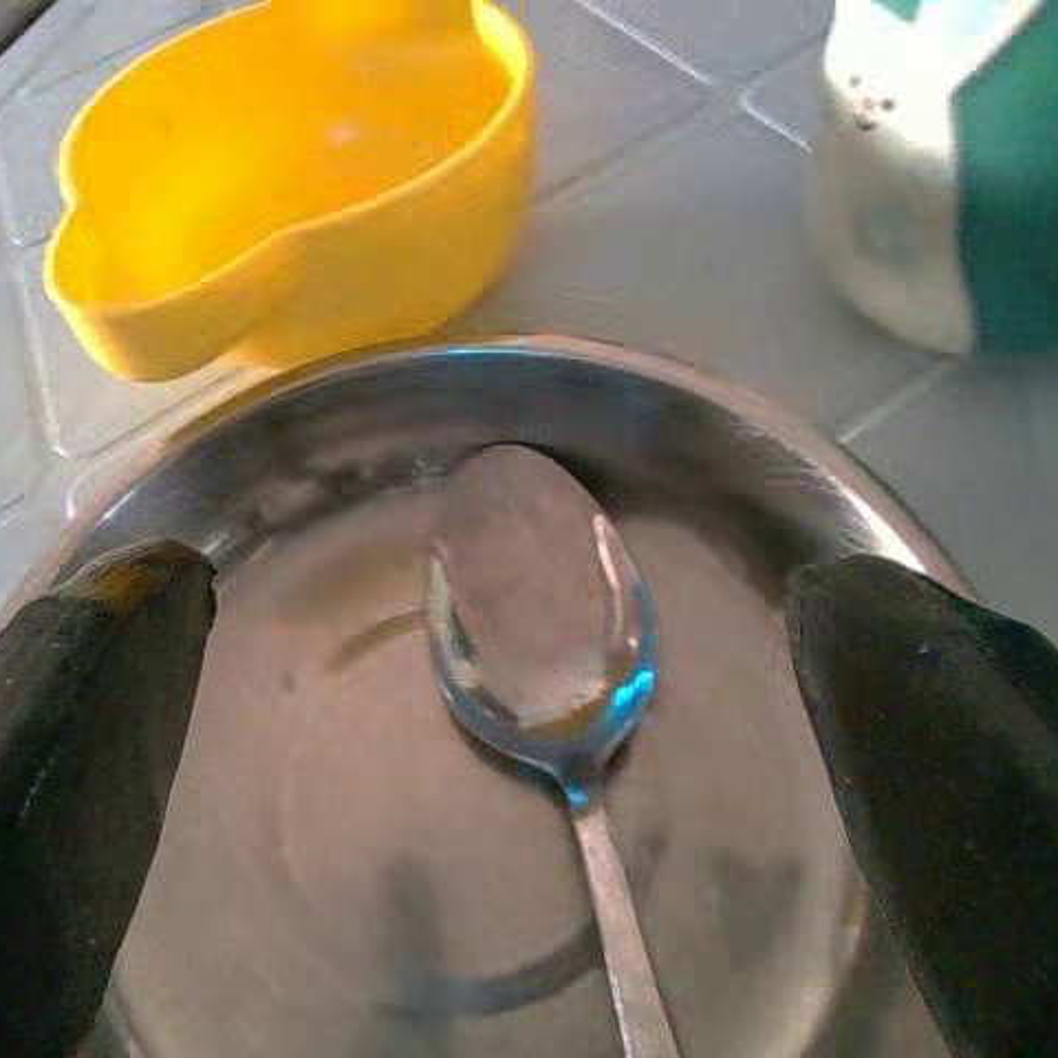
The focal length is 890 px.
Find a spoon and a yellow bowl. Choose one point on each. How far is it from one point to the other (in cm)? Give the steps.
Spoon: pixel (541, 616), depth ≈ 15.9 cm
Yellow bowl: pixel (296, 186), depth ≈ 23.7 cm
Offset across the image ≈ 11.8 cm
Depth offset = 23.7 − 15.9 = 7.8 cm
Total distance = √(offset across the image² + depth offset²) = √(11.8² + 7.8²) = 14.1 cm
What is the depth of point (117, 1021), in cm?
13.6
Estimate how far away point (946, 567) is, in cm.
13.9
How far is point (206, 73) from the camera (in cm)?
21.8
